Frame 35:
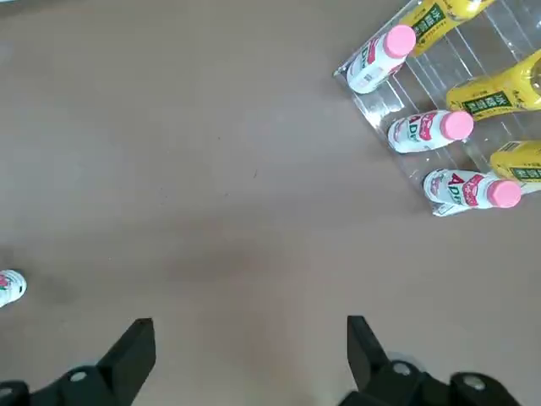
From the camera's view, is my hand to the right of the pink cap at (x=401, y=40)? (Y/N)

N

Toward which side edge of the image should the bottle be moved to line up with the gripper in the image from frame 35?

left

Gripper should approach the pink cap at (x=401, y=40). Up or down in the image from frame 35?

up

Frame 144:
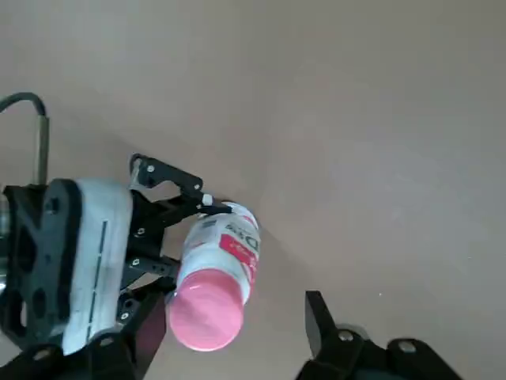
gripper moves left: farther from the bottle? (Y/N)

N

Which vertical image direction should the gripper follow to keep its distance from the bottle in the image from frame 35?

down

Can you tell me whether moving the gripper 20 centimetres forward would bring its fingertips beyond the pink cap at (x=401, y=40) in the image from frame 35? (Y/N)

N

